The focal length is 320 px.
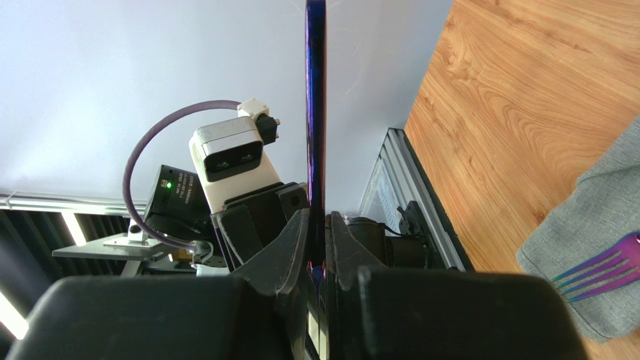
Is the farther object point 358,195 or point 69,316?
point 358,195

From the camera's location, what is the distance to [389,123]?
709 mm

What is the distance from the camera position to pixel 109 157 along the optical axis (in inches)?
28.89

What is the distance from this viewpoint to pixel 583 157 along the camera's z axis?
27.0cm

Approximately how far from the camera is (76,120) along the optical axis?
66.6 centimetres

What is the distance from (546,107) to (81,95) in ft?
2.50

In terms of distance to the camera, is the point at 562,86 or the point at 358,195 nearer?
the point at 562,86

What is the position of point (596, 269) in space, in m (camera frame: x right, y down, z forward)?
(0.201, 0.065, 0.228)

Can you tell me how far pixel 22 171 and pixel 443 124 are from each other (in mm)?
925

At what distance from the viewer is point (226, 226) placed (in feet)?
0.73

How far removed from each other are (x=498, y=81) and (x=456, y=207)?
0.17 metres

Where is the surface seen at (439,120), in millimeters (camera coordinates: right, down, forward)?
(195, -93, 508)

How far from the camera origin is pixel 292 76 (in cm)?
62.5

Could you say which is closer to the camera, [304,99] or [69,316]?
[69,316]

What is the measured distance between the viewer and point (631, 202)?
8.56 inches

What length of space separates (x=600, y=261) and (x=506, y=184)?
0.14 meters

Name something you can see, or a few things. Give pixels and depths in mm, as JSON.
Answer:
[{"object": "slim fork", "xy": [601, 268], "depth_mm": 225}]

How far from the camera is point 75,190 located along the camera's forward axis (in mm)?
796
